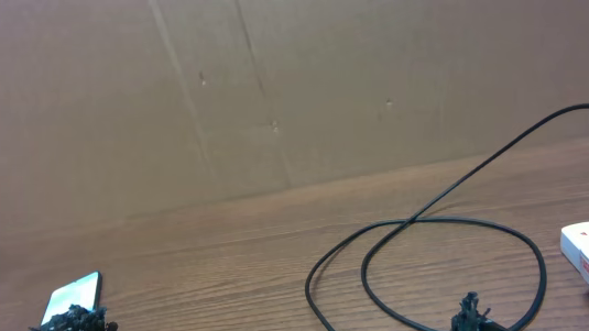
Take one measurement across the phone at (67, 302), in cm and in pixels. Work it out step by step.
True span ≈ 8.2 cm
Edges: (45, 313), (100, 287)
Span in pixels = √((100 − 45)² + (313 − 287)²) = 61 px
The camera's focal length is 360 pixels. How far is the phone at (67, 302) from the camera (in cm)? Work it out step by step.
Depth = focal length × true span / span in pixels = 360 × 8.2 / 61 = 48.4 cm
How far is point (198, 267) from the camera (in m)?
0.509
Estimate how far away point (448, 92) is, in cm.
53.8
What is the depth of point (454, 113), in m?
0.550
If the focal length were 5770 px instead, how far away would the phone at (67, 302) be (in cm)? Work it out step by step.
Depth = focal length × true span / span in pixels = 5770 × 8.2 / 61 = 775.6 cm
